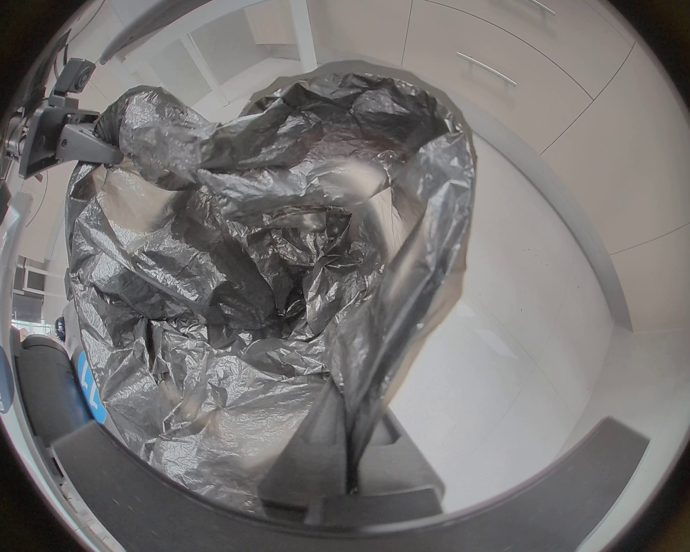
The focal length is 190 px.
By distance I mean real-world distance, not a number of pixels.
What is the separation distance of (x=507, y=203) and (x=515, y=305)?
258 millimetres

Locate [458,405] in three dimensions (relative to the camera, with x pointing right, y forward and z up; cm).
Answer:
(23.1, 29.6, -26.5)

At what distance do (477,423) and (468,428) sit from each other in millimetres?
26

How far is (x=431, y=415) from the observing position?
0.295m

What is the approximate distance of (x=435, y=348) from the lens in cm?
31.8

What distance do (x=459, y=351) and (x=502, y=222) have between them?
320 mm

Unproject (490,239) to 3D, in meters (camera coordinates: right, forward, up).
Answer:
(0.326, 0.350, 0.084)

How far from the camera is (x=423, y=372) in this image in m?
0.312

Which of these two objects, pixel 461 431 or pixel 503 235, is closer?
pixel 461 431

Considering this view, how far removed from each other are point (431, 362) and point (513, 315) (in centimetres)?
22.6

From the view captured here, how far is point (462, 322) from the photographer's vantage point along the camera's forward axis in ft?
1.064

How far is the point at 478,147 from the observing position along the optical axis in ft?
1.299

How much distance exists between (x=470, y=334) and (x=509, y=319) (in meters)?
0.114

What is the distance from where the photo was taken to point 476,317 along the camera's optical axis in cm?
32.5

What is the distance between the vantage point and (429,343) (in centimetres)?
32.1

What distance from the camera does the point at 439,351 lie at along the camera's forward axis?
12.48 inches

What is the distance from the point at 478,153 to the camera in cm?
39.2

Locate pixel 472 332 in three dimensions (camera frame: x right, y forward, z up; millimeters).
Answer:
(255, 320, -113)

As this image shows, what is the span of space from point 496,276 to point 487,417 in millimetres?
318
